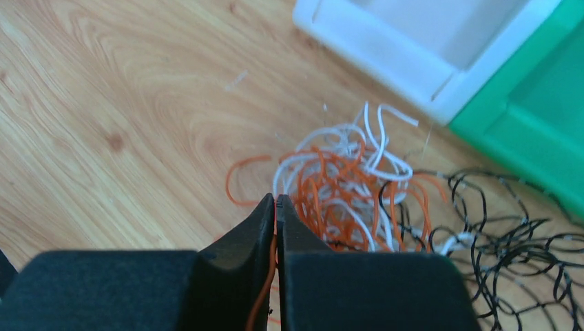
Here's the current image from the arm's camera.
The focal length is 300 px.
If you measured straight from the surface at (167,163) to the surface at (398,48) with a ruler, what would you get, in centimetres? 17.3 cm
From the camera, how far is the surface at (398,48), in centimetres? 16.9 cm
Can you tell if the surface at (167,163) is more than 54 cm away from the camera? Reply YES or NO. NO
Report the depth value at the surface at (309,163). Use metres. 0.201 m
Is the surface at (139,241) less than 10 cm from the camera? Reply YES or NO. NO
